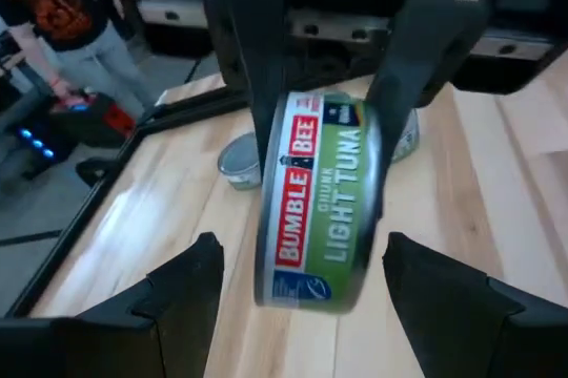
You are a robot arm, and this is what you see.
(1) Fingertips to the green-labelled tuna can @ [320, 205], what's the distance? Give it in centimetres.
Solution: 1.6 centimetres.
